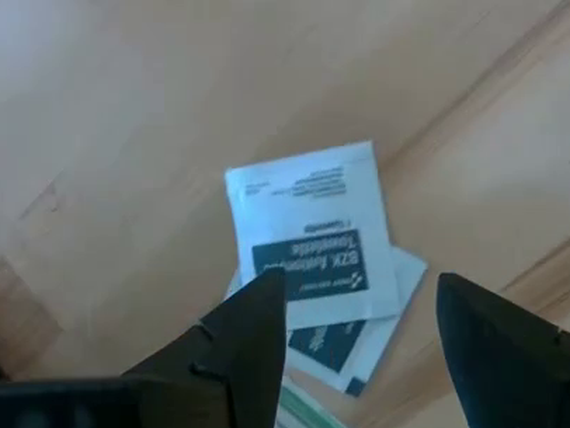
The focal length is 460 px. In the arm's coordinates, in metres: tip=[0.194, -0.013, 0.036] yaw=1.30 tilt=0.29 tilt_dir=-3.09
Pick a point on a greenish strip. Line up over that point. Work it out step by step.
Greenish strip: at (323, 424)
Spot straight below the gripper: (368, 260)
Error right in the image ≈ -0.014 m
Error up in the image ≈ -0.060 m
Image right, in the arm's axes = (cos(yaw), sin(yaw)) = (cos(1.30), sin(1.30)) = (0.267, 0.964)
Image up, in the arm's axes = (-sin(yaw), cos(yaw)) = (-0.964, 0.267)
Move = error right × image right + error up × image up = -0.014 × (0.267, 0.964) + (-0.060) × (-0.964, 0.267) = (0.054, -0.030) m
New position = tip + move = (0.194, -0.013) + (0.054, -0.030) = (0.248, -0.043) m
Distance to move = √(0.054² + (-0.030)²) = 0.062 m
Lined up to begin with (within 0.02 m)? 0.062 ≥ 0.02, so no
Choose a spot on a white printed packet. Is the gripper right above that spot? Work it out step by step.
White printed packet: at (303, 198)
Spot straight below the gripper: (368, 260)
Error right in the image ≈ -0.021 m
Error up in the image ≈ 0.020 m
Image right, in the arm's axes = (cos(yaw), sin(yaw)) = (cos(1.30), sin(1.30)) = (0.267, 0.964)
Image up, in the arm's axes = (-sin(yaw), cos(yaw)) = (-0.964, 0.267)
Move = error right × image right + error up × image up = -0.021 × (0.267, 0.964) + 0.020 × (-0.964, 0.267) = (-0.025, -0.015) m
New position = tip + move = (0.194, -0.013) + (-0.025, -0.015) = (0.169, -0.028) m
Distance to move = √((-0.025)² + (-0.015)²) = 0.029 m
Lined up (within 0.02 m)? 0.029 ≥ 0.02, so no
